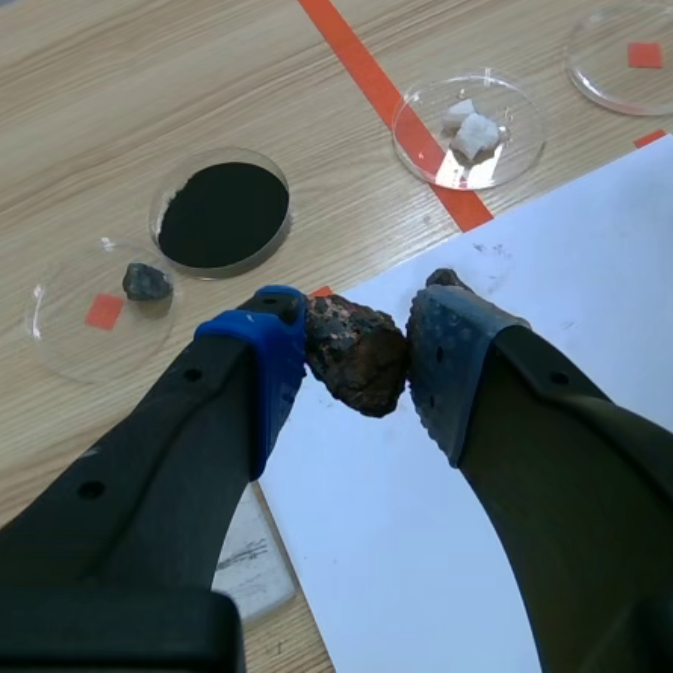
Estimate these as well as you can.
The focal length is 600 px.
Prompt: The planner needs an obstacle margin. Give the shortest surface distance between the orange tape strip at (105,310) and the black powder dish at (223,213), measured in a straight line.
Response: 3.7 centimetres

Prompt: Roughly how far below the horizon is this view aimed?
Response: 66 degrees

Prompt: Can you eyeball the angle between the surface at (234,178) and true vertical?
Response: 89 degrees

